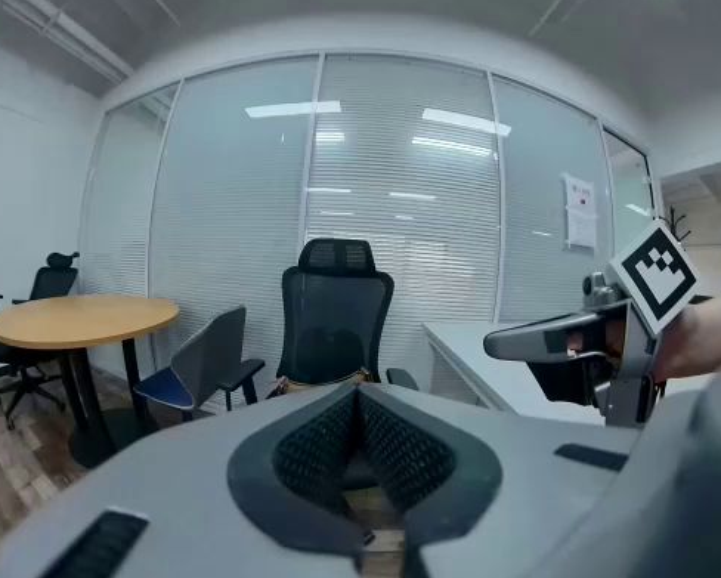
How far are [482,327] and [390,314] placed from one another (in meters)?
0.486

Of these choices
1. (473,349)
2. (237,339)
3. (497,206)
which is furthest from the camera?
(497,206)

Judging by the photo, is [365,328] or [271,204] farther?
[271,204]

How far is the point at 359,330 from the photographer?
39.64 inches

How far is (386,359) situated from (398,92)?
5.163 ft

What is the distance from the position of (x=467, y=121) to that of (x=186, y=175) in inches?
70.70

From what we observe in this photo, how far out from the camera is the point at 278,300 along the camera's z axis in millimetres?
1191

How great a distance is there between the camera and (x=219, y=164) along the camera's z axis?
1.109 metres

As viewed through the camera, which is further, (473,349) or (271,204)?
(271,204)

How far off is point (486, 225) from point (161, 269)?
203.1 centimetres

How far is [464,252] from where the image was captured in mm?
1140

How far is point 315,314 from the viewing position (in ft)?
3.366

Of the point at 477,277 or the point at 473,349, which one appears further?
the point at 477,277

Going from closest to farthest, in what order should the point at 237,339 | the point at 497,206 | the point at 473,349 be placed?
the point at 473,349 < the point at 237,339 < the point at 497,206

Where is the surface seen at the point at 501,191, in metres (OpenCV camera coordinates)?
(0.820, -0.555, 1.096)

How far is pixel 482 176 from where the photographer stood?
1094 millimetres

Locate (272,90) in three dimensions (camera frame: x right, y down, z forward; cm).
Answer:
(-56.1, -125.6, 105.7)

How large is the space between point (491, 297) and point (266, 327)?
4.204 ft

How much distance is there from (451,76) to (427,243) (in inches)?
45.51

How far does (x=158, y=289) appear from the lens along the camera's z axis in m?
1.186

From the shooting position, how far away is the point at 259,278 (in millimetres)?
1180

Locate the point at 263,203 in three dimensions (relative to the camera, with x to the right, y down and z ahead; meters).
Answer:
(-0.544, -0.478, 1.136)

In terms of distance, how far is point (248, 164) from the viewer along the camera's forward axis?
1111 millimetres
